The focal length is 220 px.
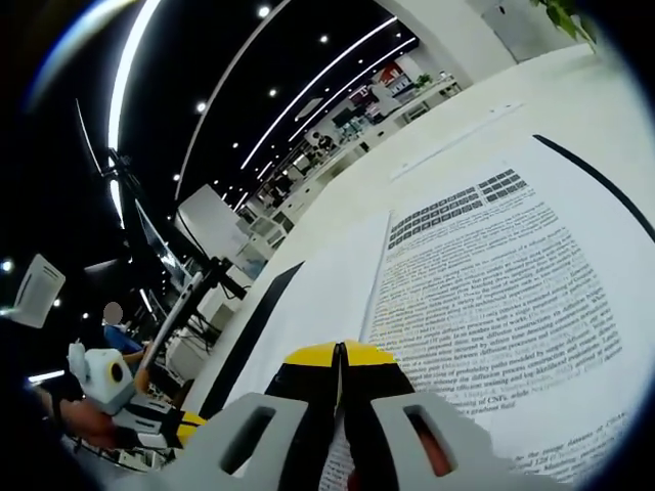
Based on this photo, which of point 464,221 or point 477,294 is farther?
point 464,221

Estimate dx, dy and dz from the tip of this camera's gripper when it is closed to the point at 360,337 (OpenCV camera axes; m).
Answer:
(0.013, -0.003, 0.013)

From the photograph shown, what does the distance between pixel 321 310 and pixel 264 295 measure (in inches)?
9.91

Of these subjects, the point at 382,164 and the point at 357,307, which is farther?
the point at 382,164

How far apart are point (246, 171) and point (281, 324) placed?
19.206 feet

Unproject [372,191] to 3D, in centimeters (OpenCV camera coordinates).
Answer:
(7.0, -11.3, 40.4)

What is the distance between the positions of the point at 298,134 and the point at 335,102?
143.3 centimetres

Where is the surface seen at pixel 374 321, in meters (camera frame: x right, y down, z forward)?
(0.026, 0.049, 0.140)

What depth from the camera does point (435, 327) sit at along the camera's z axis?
101 millimetres

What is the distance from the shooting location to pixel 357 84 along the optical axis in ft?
15.999

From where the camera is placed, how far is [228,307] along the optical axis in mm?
1761

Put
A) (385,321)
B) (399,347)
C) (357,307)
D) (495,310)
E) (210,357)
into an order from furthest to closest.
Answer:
(210,357), (357,307), (385,321), (399,347), (495,310)

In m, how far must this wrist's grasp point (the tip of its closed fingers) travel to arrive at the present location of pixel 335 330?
0.040

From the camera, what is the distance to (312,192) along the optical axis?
2.594m

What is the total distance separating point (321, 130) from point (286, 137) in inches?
39.62

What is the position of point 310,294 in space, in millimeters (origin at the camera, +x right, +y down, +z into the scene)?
(-30, 53, 255)

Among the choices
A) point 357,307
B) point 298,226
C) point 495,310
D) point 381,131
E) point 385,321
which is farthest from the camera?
point 381,131

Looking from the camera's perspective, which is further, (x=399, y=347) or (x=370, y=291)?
(x=370, y=291)

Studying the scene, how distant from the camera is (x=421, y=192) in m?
0.249

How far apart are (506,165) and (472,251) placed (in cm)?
10.7

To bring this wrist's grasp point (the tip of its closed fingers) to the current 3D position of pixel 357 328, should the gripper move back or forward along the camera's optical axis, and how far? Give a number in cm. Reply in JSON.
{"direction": "forward", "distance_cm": 2.2}

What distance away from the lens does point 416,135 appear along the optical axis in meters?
0.515

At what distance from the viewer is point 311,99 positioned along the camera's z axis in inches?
196.68

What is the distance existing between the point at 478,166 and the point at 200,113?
133.49 inches

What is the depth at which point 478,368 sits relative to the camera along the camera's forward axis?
0.066m

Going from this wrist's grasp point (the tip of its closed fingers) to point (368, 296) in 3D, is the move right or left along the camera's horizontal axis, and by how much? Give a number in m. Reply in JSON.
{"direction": "right", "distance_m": 0.022}

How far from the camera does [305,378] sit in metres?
0.072
